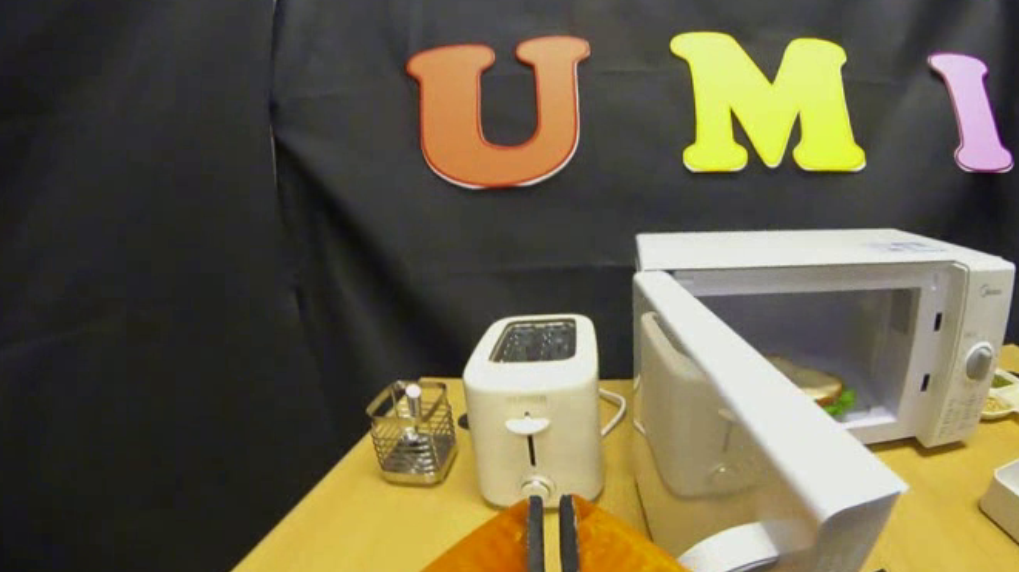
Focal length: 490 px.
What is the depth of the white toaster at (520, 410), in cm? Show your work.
Actual span ≈ 10.6 cm
Edge pixels: (467, 413), (600, 407)
Span in the image = √((600 − 467)² + (413 − 407)²) = 133 px
Depth = focal length × actual span / span in the image = 490 × 10.6 / 133 = 39.1 cm
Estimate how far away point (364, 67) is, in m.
0.699
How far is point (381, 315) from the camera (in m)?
0.788
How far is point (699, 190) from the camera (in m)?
0.756
